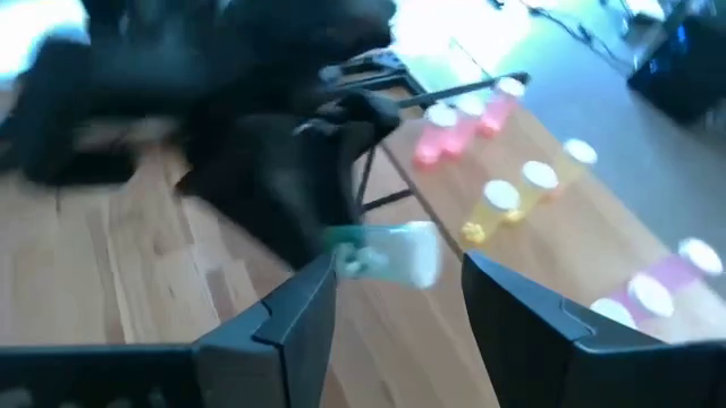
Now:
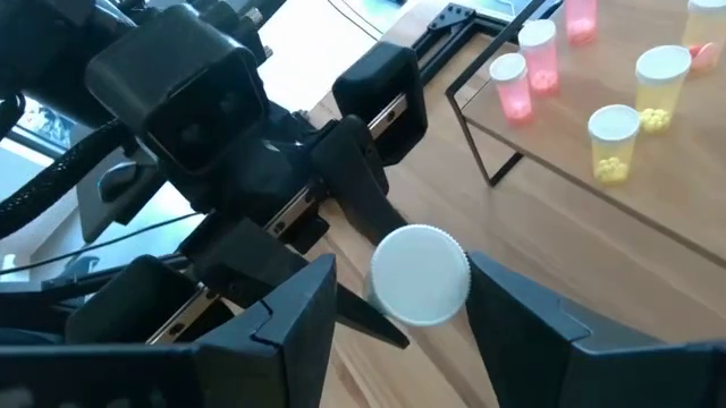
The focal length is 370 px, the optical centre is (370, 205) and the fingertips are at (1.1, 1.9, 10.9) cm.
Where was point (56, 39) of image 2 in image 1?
out of view
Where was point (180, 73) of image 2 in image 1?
out of view
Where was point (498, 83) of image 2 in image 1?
[431, 124]
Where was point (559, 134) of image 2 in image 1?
[445, 190]
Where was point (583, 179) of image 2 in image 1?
[450, 230]
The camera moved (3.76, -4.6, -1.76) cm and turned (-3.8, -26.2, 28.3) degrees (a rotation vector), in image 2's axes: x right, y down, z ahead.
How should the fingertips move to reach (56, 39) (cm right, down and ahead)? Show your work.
In image 1: out of view, so can't triangulate
Estimated depth ≈ 14.5 cm
Right of the camera ≈ -12.5 cm
Down from the camera ≈ -6.6 cm
From the fingertips = (right, down, depth) − fingertips = (-12.5, -6.6, 14.5) − (1.1, 1.9, 10.9) = (-13.6, -8.5, 3.6) cm
Between the fingers? no
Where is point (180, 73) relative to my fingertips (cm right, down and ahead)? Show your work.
In image 1: out of view, so can't triangulate
Estimated depth ≈ 12.4 cm
Right of the camera = (x − centre x) × depth ÷ focal length = (180 − 370) × 12.4 ÷ 370 = -6.4 cm
Down from the camera = (y − centre y) × depth ÷ focal length = (73 − 205) × 12.4 ÷ 370 = -4.4 cm
From the fingertips = (right, down, depth) − fingertips = (-6.4, -4.4, 12.4) − (1.1, 1.9, 10.9) = (-7.5, -6.3, 1.5) cm
Between the fingers? no
